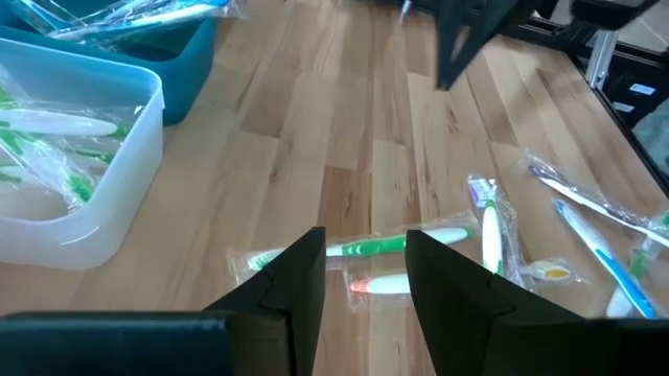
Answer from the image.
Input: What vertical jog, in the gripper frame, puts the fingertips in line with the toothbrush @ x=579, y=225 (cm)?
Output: down 8.6
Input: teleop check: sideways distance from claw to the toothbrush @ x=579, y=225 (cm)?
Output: right 22.3
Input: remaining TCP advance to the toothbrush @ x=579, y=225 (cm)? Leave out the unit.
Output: 19.7
